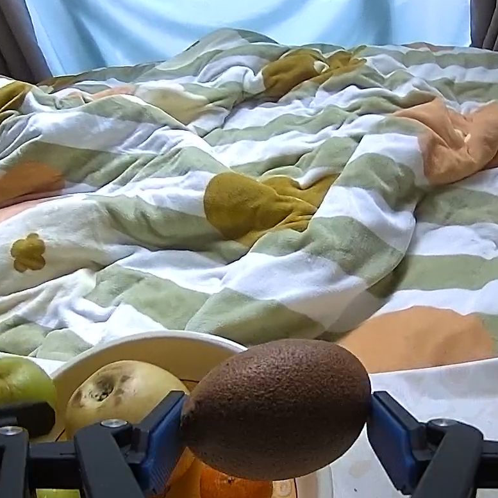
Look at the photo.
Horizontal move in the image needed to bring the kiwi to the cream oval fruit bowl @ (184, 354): left.
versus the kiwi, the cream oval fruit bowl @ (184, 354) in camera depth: farther
